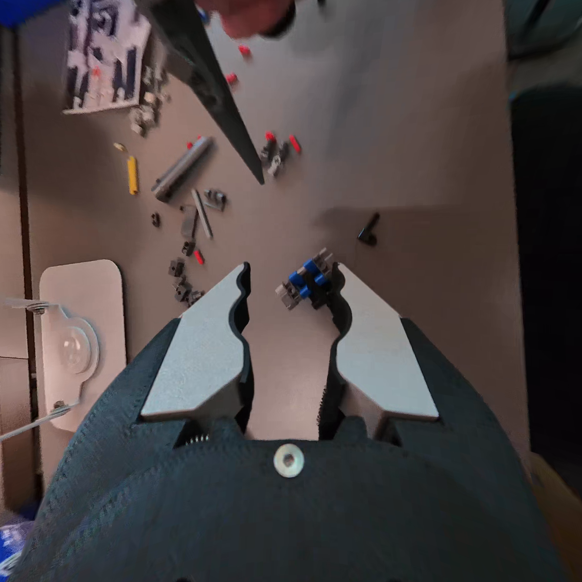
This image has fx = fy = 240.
Q1. Distance from the blue-pinned subassembly located at <301, 283> to the grey table located at <393, 126>? Answer in millimetres. Number only.
A1. 144

Q2. distance camera the grey table located at <393, 126>
Answer in millimetres. Number only.
A2. 193

Q3. I need to know if the surface at <319, 241> is closer than 150 millimetres to the camera. (yes/no)
A3. No.

Q4. Please report the distance between the lens and the surface at <396, 196>. Answer in millimetres. Number only.
A4. 193

Q5. What's the extra depth of the surface at <124, 292> beyond the surface at <398, 571>? Answer in millimetres. Number only.
A5. 262

Q6. Which of the surface at <299, 384> and the surface at <484, 214> is at the front, depth-wise?
A6. surface at <484, 214>

Q7. how far is it the surface at <319, 241> to the surface at <46, 434>
Answer in millimetres. Number only.
A7. 483

